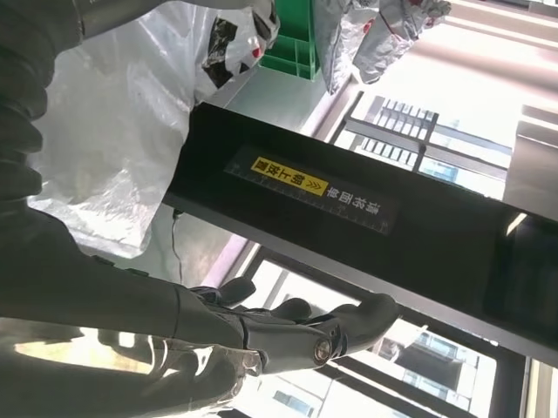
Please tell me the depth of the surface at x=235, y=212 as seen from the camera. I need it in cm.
From the viewpoint of this photo, the surface at x=235, y=212 is 43.6 cm away.

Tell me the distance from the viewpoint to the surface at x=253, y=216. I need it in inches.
The surface at x=253, y=216 has a depth from the camera of 17.0 in.

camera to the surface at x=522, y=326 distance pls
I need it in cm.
The surface at x=522, y=326 lies at roughly 34.3 cm from the camera.

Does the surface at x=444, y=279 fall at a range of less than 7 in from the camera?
No

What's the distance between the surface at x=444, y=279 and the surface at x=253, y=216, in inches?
The distance separating the surface at x=444, y=279 and the surface at x=253, y=216 is roughly 8.5 in.

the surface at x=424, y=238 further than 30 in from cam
No

